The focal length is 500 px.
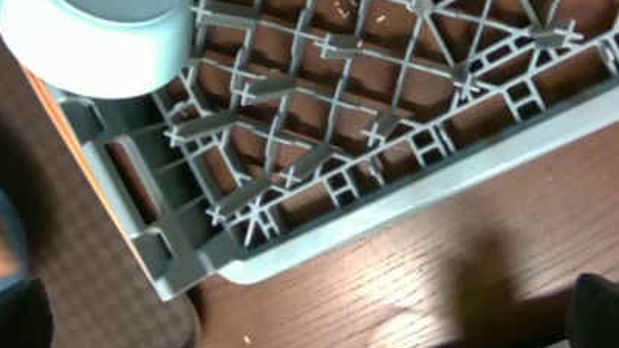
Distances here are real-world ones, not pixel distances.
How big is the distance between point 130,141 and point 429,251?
0.223m

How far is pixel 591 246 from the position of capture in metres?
0.338

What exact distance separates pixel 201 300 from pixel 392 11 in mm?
278

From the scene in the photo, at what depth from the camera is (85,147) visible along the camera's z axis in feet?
1.008

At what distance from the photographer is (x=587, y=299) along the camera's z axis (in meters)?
0.086

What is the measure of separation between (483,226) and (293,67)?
0.173 m

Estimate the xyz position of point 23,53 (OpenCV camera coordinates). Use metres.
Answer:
(-0.161, -0.068, 0.279)

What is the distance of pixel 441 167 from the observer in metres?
0.327

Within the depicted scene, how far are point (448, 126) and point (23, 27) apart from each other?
26.2cm

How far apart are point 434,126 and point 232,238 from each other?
17.3cm

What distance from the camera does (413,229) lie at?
14.47 inches

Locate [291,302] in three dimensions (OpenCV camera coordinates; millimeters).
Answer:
(-14, 101, 408)

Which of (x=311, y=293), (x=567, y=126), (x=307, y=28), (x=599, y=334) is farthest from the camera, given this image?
(x=311, y=293)

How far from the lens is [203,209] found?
0.380m

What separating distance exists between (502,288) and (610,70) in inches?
6.44

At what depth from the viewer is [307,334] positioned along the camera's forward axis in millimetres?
411

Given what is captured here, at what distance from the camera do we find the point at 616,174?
32.2cm

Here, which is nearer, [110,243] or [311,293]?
[311,293]

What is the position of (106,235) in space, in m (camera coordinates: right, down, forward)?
(-0.174, 0.053, 0.437)

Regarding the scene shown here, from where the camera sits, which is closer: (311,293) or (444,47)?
(444,47)

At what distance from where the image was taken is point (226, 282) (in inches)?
16.50

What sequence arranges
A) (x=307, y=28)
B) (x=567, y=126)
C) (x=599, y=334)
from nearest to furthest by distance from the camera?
(x=599, y=334), (x=567, y=126), (x=307, y=28)

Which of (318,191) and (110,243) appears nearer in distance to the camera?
(318,191)
